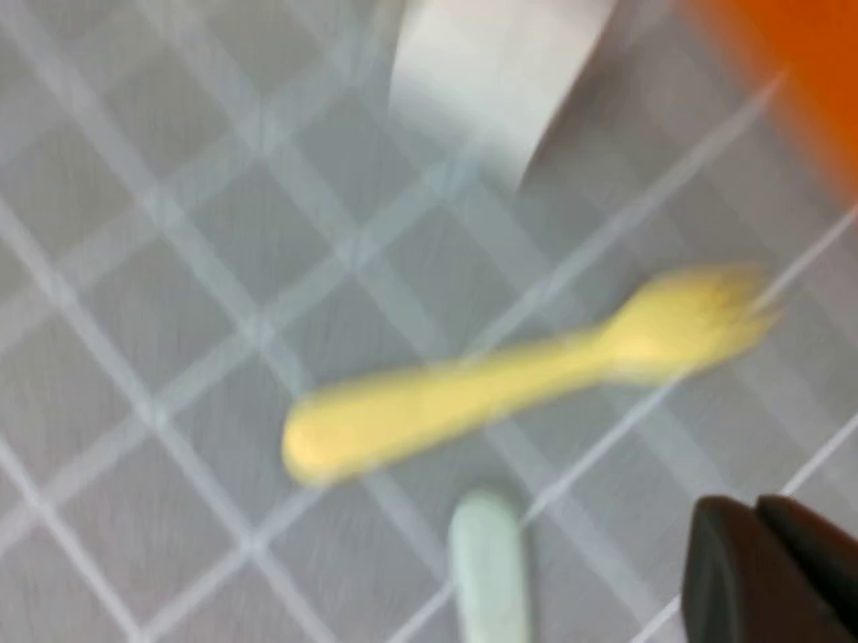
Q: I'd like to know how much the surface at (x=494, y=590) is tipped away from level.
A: 49 degrees.
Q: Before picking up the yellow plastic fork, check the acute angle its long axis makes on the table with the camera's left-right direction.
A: 20 degrees.
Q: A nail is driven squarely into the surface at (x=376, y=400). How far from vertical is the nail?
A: 3 degrees.
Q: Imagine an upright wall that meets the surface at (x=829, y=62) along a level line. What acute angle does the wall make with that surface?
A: 0 degrees.
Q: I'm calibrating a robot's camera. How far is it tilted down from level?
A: 77 degrees.
